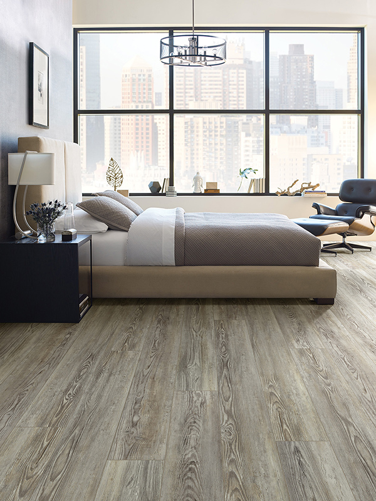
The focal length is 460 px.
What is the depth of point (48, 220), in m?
3.107
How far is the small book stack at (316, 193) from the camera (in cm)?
657.4
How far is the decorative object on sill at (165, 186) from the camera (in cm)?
669.1
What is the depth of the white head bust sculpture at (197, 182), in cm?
670.3
